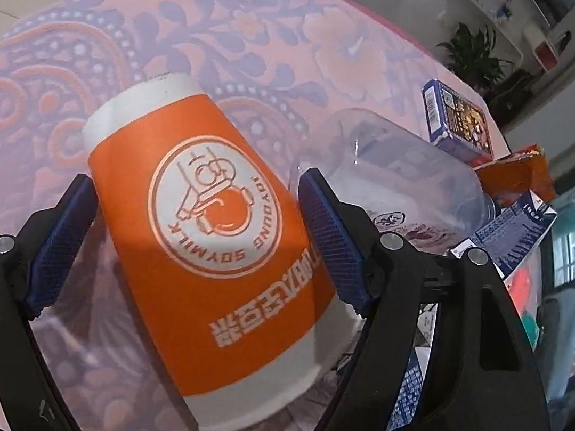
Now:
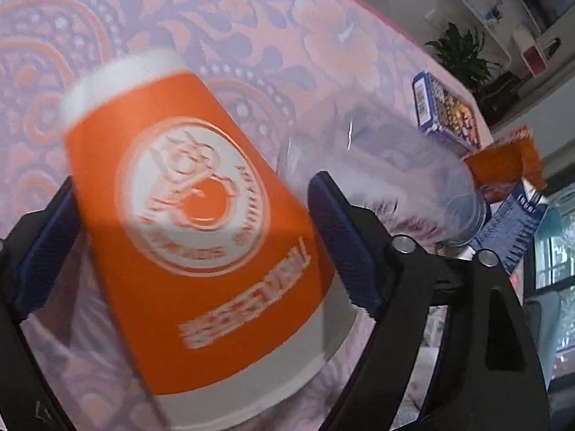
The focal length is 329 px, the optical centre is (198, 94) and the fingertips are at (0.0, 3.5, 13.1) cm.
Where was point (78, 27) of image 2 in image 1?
[96, 53]
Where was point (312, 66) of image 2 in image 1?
[323, 81]
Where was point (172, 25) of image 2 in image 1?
[187, 48]
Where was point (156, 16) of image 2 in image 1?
[171, 39]
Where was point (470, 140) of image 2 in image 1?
[481, 145]
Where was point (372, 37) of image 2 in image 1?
[382, 47]
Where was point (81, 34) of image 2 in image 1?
[100, 60]
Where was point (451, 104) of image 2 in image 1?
[461, 110]
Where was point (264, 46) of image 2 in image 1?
[276, 63]
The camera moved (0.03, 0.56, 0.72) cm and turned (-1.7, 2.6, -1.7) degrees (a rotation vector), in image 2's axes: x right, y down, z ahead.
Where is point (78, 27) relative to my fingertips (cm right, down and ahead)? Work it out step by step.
Same point in image 1: (96, 53)
Lens distortion: too large to triangulate
Depth ~ 16.2 cm
Right of the camera ~ -6.3 cm
Down from the camera ~ -3.5 cm
From the fingertips = (right, down, depth) - fingertips = (-6.3, -3.5, 16.2) - (0.0, 3.5, 13.1) = (-6.3, -7.0, 3.1) cm
Between the fingers? no
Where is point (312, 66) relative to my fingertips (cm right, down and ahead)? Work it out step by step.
Same point in image 1: (323, 81)
Lens distortion: small
Corrected for the turn = (323, 81) rotated by (1.7, -2.6, 1.7) degrees = (307, 75)
Disparity in y = 75 - 66 = 9 px, too small to triangulate
Depth ~ 21.2 cm
Right of the camera ~ 7.7 cm
Down from the camera ~ -1.9 cm
From the fingertips = (right, down, depth) - fingertips = (7.7, -1.9, 21.2) - (0.0, 3.5, 13.1) = (7.7, -5.4, 8.1) cm
Between the fingers? no
